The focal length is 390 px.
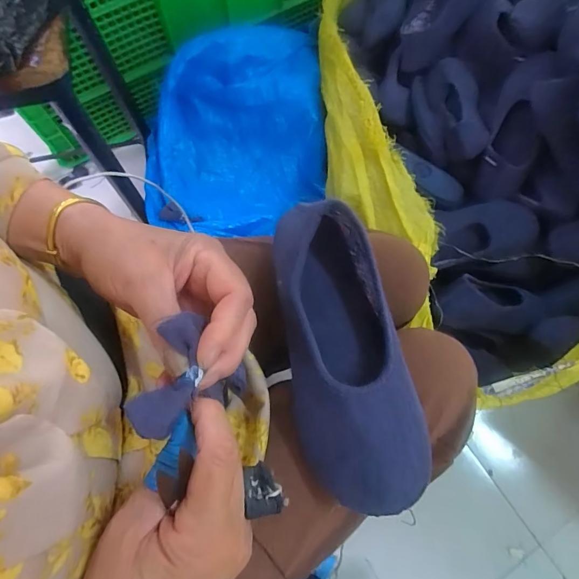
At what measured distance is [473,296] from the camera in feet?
2.064

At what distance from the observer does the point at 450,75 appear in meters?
0.754

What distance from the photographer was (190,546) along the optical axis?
0.575 ft

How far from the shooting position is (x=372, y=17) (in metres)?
0.915

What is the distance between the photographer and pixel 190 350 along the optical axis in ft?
0.701

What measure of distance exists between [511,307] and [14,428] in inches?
27.30

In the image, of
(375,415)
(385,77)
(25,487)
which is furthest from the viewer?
(385,77)

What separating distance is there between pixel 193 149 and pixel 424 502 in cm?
80.3

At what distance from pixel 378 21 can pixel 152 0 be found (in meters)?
0.498

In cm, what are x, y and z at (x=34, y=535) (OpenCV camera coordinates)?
(-10.3, 10.0, 15.9)

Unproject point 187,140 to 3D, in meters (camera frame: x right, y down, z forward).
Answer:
(-0.193, -0.283, 0.745)

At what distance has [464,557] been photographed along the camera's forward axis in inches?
27.81

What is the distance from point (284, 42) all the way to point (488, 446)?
3.083 feet

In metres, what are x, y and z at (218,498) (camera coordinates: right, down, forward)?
(-0.033, 0.096, 0.180)

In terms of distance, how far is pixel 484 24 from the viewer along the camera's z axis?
75.6 cm

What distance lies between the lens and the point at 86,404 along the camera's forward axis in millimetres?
192

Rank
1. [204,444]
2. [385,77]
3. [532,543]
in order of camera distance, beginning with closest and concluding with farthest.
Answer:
[204,444] → [532,543] → [385,77]

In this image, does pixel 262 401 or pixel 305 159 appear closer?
pixel 262 401

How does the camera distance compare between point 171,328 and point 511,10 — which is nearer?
point 171,328

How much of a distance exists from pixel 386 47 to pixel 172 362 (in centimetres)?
93.8

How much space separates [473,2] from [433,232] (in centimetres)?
56.3

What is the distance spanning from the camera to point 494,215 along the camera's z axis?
0.655m

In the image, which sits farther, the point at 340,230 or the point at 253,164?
the point at 253,164
